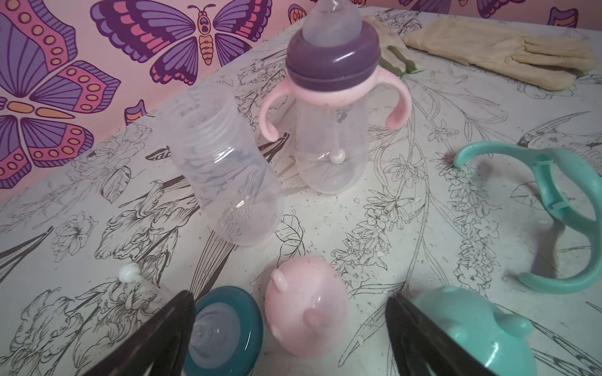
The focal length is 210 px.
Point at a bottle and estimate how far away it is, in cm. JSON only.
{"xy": [224, 167], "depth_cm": 13.8}
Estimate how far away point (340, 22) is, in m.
0.133
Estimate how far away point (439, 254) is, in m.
0.194
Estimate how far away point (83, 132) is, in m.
0.386
